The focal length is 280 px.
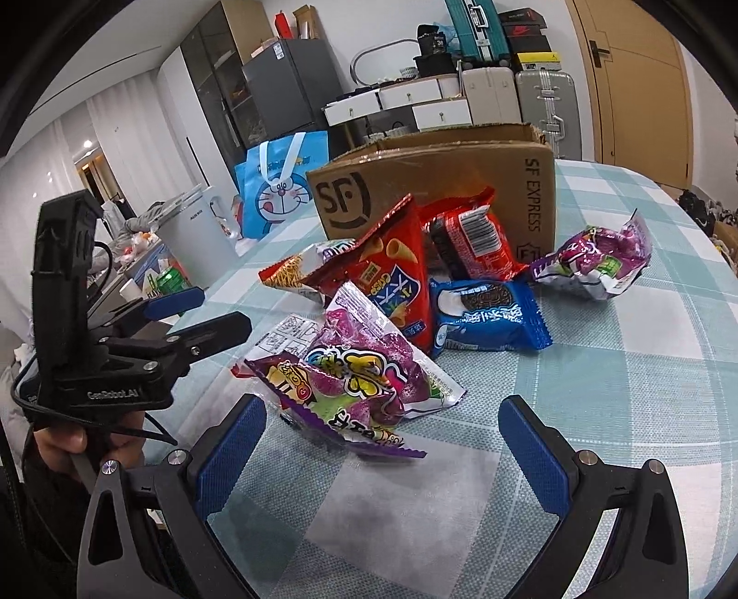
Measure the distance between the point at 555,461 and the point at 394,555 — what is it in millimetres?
86

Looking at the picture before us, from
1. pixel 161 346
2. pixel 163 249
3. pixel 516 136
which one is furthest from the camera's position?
pixel 163 249

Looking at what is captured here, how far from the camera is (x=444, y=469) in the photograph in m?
0.122

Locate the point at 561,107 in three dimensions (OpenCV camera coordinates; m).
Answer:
(0.969, -1.152, 0.971)

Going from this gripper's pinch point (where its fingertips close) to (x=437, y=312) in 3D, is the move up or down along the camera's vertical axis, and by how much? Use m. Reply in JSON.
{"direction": "up", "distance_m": 0.041}

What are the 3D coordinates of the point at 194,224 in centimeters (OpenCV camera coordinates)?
(-41.9, -21.3, 50.4)

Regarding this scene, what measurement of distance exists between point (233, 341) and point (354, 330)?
0.232 feet

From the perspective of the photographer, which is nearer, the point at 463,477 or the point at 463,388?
the point at 463,477

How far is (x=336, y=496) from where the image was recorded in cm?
12.4

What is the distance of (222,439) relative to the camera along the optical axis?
74 millimetres

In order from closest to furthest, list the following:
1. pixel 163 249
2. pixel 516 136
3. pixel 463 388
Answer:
pixel 463 388
pixel 516 136
pixel 163 249

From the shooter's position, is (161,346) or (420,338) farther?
(420,338)

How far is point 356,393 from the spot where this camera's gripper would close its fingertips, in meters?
0.014

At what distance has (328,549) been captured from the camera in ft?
0.335

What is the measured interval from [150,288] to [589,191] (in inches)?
36.26

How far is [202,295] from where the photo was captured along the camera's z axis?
216 mm

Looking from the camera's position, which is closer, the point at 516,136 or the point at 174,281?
the point at 516,136

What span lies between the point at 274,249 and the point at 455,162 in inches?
12.49

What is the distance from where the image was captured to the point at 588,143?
1.347m

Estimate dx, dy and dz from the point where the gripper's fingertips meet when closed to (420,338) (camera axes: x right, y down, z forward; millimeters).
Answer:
(21, -25, 32)

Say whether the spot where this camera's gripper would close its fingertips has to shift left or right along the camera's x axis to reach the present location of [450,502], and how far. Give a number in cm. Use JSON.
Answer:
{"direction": "right", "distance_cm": 3.0}

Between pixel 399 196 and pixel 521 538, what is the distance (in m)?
0.224

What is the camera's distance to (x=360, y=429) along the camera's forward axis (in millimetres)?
120

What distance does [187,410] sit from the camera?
197 mm

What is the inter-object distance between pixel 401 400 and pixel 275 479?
90 millimetres

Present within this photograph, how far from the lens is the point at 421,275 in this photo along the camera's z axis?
15.2cm

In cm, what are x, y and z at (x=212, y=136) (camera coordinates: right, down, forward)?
(-173.3, -187.5, 205.3)
